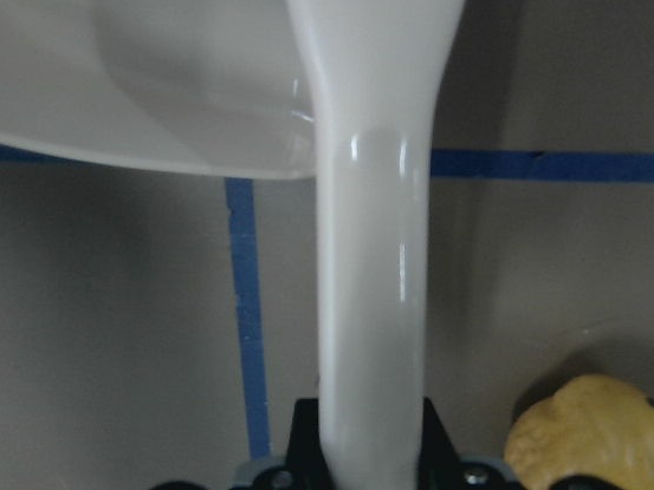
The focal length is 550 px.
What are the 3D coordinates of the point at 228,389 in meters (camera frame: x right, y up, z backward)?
(-0.042, -0.062, -0.235)

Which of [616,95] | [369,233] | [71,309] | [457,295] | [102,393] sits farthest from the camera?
[102,393]

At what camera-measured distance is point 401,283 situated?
11.6 centimetres

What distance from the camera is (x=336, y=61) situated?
0.357ft

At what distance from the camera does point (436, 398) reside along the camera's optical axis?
0.23 m

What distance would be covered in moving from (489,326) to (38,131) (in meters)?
0.16

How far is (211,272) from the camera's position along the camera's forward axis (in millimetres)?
208

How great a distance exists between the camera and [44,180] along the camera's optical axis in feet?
0.65

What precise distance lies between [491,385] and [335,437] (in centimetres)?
11.9

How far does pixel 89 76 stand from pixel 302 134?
0.07 meters

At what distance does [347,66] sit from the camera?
0.356 feet

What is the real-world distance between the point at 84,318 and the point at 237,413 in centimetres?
7.6

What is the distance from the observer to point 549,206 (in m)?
0.18

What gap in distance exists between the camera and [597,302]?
199 mm

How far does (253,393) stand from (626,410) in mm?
140

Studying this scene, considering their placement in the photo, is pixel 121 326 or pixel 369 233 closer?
pixel 369 233

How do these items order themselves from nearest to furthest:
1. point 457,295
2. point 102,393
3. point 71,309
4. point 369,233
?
1. point 369,233
2. point 457,295
3. point 71,309
4. point 102,393

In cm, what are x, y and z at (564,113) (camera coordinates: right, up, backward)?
(7.3, 4.0, -16.8)

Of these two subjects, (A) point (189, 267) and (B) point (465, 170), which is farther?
(A) point (189, 267)

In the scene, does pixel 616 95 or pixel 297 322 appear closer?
pixel 616 95

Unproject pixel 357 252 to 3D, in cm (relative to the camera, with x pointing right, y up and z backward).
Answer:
(0.6, -0.1, -11.4)

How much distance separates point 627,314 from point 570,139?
73mm

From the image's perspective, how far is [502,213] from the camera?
0.609 ft
